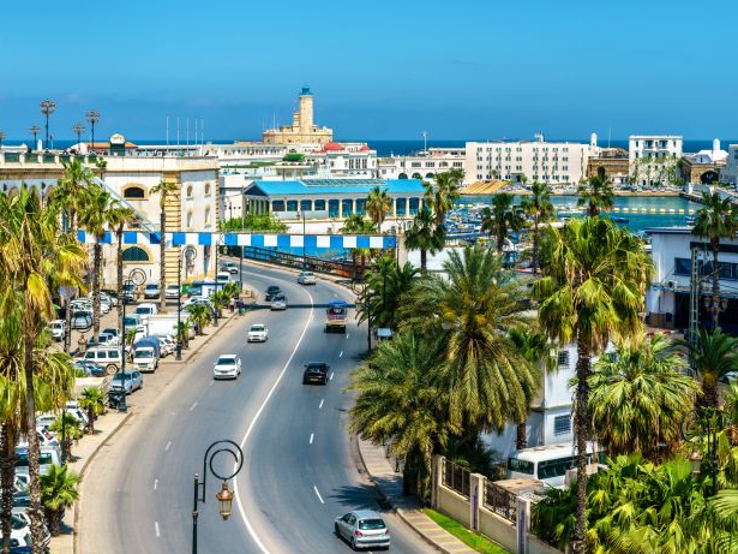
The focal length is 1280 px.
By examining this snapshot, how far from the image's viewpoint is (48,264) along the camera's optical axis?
3283cm

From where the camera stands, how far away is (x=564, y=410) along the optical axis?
51.6 meters

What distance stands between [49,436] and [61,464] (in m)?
3.87

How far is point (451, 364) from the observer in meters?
46.4

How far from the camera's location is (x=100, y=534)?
4219cm

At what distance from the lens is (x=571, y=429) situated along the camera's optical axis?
51.8 metres

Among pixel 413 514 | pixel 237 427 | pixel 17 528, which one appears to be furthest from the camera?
pixel 237 427

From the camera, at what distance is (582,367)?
114 feet

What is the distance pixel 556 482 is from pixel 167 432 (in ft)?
60.9

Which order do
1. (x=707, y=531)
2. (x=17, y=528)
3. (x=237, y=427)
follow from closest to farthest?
(x=707, y=531), (x=17, y=528), (x=237, y=427)

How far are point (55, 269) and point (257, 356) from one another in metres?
44.7

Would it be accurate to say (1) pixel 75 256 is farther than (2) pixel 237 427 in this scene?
No

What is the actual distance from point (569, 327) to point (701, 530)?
6.15 metres

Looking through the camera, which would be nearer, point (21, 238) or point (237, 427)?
point (21, 238)

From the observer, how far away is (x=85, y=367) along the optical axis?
222ft

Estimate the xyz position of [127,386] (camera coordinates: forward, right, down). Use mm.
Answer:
(65354, -12388, 5610)

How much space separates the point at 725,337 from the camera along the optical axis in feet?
148

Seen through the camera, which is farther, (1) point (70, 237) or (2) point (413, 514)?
(2) point (413, 514)

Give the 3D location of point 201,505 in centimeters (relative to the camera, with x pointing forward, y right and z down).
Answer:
(4593, -606, 822)

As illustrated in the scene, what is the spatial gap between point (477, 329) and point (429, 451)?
187 inches

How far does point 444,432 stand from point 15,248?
64.5ft

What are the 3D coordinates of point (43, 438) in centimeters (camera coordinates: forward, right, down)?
(5156, -1319, 652)

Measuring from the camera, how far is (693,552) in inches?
1265
